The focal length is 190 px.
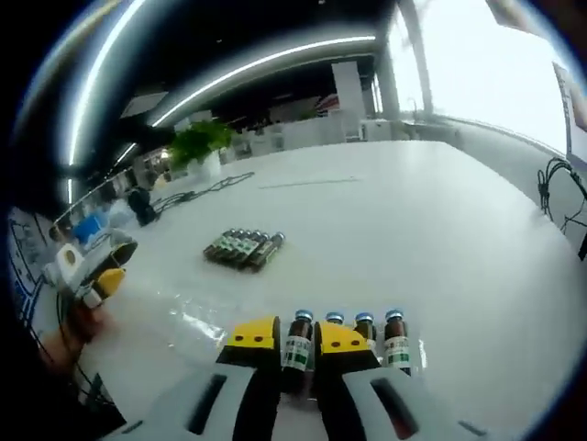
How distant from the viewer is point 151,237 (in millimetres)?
423

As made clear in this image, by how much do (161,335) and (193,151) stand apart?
88.0 centimetres

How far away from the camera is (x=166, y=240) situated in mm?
380

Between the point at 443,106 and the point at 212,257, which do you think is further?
the point at 443,106

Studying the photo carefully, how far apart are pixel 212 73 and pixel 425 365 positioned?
4626 millimetres

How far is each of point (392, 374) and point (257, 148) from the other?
479.2 cm

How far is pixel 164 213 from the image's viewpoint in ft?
1.92

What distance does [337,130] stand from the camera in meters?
1.36

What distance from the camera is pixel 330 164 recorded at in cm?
59.7

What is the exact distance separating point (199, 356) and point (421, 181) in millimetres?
486

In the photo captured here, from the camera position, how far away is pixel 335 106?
13.707ft

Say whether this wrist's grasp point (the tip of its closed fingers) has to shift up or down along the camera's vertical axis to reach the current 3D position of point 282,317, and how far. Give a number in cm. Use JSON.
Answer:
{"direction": "down", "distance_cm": 3.1}

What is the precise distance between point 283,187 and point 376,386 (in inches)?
18.78

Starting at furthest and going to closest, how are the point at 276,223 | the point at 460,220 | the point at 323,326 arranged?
the point at 276,223, the point at 460,220, the point at 323,326

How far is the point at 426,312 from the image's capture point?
5.40 inches

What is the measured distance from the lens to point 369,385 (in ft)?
0.16

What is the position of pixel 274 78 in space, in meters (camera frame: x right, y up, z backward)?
(-0.684, 3.515, -3.587)

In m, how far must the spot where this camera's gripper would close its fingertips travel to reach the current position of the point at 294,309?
0.06

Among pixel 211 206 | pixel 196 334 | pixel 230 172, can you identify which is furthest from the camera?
pixel 230 172

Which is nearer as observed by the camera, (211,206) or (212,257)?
(212,257)

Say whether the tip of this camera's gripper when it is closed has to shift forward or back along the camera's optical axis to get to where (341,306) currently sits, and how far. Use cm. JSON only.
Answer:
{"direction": "forward", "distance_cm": 4.2}

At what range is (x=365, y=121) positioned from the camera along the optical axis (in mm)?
2512

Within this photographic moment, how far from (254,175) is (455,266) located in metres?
0.69

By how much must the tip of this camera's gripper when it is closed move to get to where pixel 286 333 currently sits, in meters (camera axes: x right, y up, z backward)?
(-0.026, -0.039, -0.026)

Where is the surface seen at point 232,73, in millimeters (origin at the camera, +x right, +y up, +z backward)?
(-1513, 3261, -2983)

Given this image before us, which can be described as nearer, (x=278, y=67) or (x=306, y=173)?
(x=306, y=173)

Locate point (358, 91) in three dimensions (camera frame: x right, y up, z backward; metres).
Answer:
(1.272, 3.168, -3.612)
